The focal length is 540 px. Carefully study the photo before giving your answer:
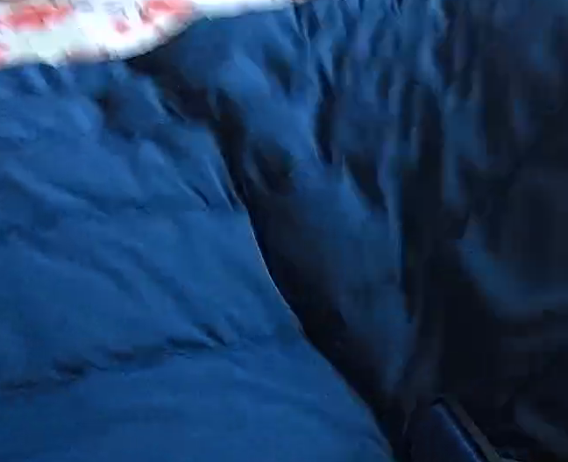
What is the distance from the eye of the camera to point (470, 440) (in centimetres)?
9.2

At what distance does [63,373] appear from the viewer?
5.75 inches

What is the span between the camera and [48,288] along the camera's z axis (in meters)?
0.16

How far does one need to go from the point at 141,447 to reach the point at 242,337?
51mm

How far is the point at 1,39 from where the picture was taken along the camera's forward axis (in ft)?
1.22

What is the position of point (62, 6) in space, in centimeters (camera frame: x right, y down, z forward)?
(-19.1, -20.5, 42.6)

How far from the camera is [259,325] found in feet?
0.57

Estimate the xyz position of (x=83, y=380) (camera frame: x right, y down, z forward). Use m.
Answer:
(-0.057, 0.043, 0.145)

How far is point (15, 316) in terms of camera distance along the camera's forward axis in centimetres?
15.6

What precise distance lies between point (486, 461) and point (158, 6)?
439 mm

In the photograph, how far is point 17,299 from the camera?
0.525ft

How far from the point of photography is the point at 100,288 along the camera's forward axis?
0.17 m

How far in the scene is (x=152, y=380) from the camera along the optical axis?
0.488 ft

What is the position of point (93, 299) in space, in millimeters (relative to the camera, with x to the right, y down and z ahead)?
(-61, 22, 164)
